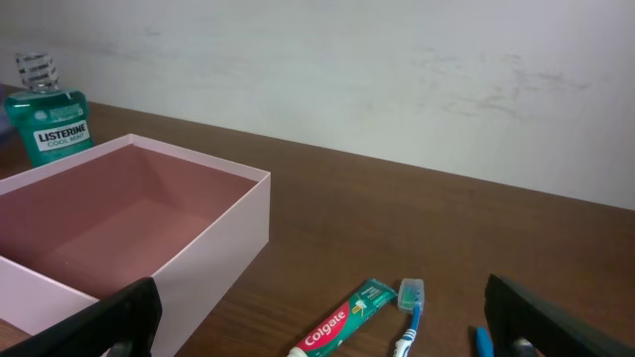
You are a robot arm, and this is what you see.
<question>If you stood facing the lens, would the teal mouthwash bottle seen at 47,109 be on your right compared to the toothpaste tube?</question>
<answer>yes</answer>
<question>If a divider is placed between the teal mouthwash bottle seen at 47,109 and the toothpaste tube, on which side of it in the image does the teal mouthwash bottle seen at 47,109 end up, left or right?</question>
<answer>left</answer>
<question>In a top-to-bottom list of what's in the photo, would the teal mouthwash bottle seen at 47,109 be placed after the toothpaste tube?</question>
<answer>no</answer>
